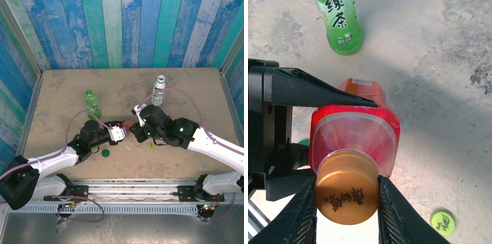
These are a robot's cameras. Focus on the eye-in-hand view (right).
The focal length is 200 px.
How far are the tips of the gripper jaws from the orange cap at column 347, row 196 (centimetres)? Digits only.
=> 0.9
